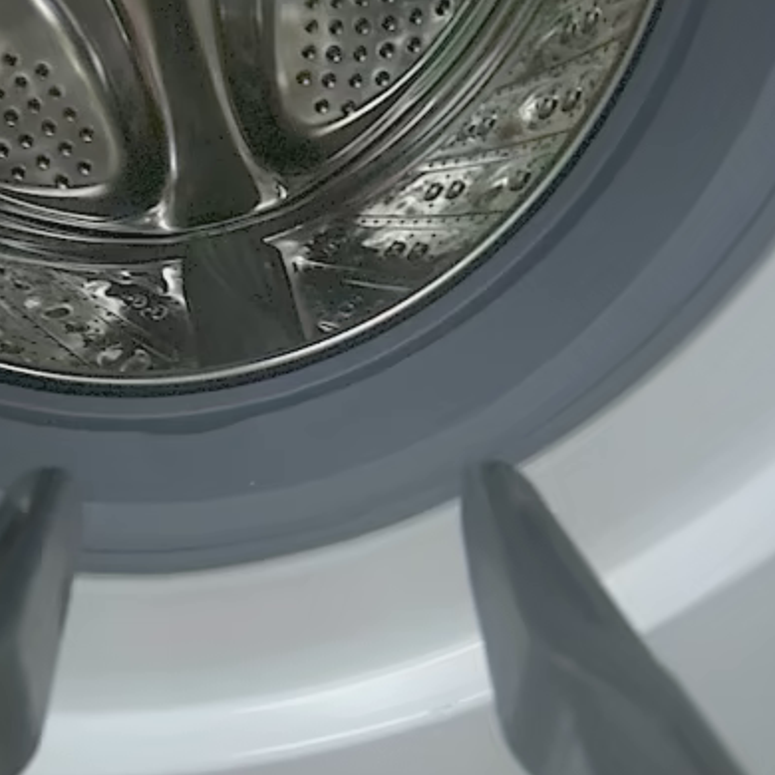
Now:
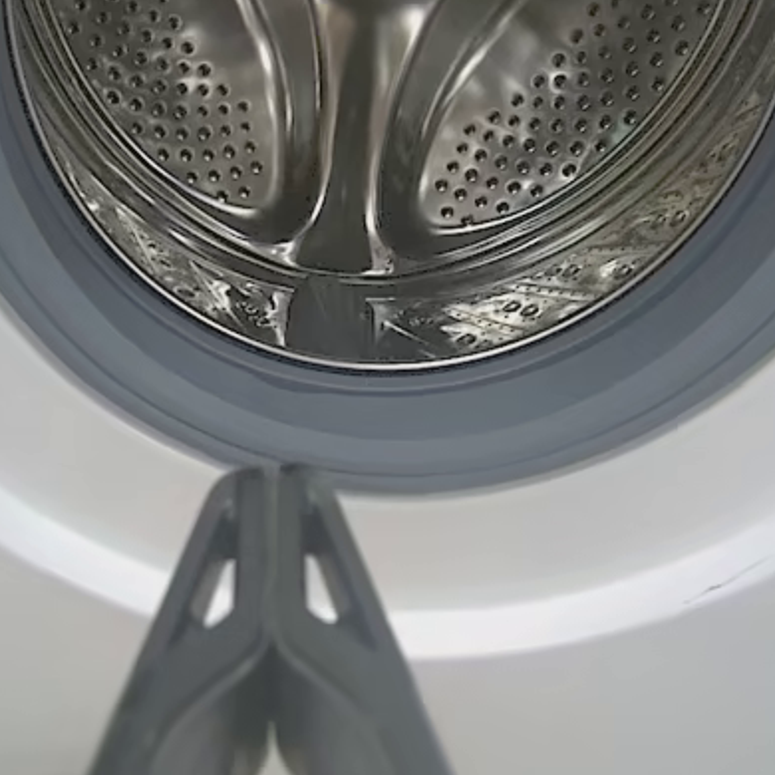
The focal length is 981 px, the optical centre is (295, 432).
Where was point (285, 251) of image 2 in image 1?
[157, 216]
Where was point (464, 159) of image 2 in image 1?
[318, 38]
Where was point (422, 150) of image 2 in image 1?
[266, 43]
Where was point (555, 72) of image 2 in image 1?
out of view
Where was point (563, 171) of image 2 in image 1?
[436, 11]
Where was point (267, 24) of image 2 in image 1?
out of view
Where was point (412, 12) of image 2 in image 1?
out of view
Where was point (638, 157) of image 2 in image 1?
out of view
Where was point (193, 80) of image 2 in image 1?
out of view
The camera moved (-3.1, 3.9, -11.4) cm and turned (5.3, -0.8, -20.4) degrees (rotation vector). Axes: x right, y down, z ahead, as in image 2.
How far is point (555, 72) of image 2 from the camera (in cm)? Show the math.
Same point in image 1: out of view, so can't triangulate
Depth by eye ≈ 71.6 cm
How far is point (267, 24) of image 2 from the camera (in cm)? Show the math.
Same point in image 1: out of view, so can't triangulate
Depth by eye ≈ 71.0 cm
